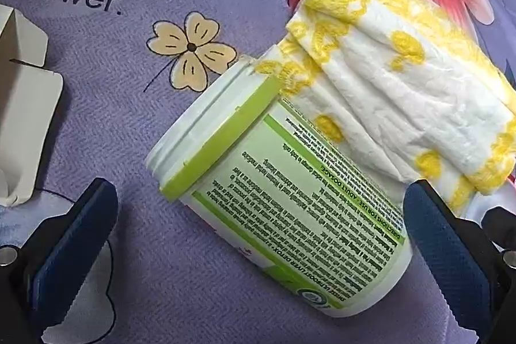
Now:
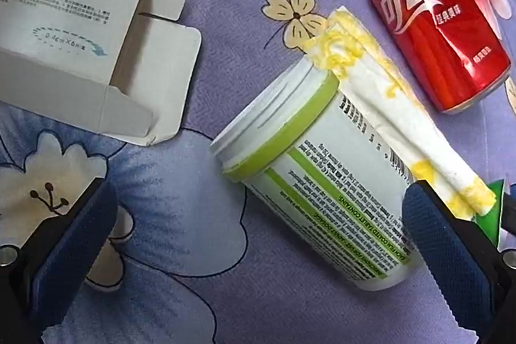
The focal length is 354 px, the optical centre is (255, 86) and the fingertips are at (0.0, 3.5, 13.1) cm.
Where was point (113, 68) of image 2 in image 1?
out of view
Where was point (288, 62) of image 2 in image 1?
[172, 105]
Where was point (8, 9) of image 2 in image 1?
out of view
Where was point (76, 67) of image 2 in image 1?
out of view
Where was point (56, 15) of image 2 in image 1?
out of view
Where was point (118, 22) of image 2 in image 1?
out of view
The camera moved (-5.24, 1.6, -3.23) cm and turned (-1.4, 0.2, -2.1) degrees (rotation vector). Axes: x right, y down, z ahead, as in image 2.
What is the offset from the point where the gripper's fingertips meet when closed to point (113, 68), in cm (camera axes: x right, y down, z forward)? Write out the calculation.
Same point in image 1: out of view, so can't triangulate
Estimated depth ~ 12.8 cm
Right of the camera ~ -5.4 cm
Down from the camera ~ -0.7 cm
From the fingertips = (right, down, depth) - fingertips = (-5.4, -0.7, 12.8) - (0.0, 3.5, 13.1) = (-5.4, -4.2, -0.3) cm
Between the fingers? no
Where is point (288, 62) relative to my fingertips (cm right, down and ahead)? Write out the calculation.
Same point in image 1: (172, 105)
Lens distortion: small
Without the rotation = (172, 105) rotated by (1.4, -0.2, 2.1) degrees = (170, 93)
Parallax in x = 170 - 288 = -118 px
Pixels from centre = 170 - 255 = -85 px
Depth = (focal length * move right - pixels from centre * move ahead) / parallax = (354 * (-5.24) - (-85) * (-3.23)) / (-118) = (-1854.96 - 274.55) / (-118) = -2129.51 / (-118) = 18.0 cm
Right of the camera = (x - centre x) * depth / focal length = (288 - 255) * 18.0 / 354 = 1.7 cm
Down from the camera = (y - centre y) * depth / focal length = (62 - 86) * 18.0 / 354 = -1.2 cm
From the fingertips = (right, down, depth) - fingertips = (1.7, -1.2, 18.0) - (0.0, 3.5, 13.1) = (1.7, -4.7, 4.9) cm
Between the fingers? no
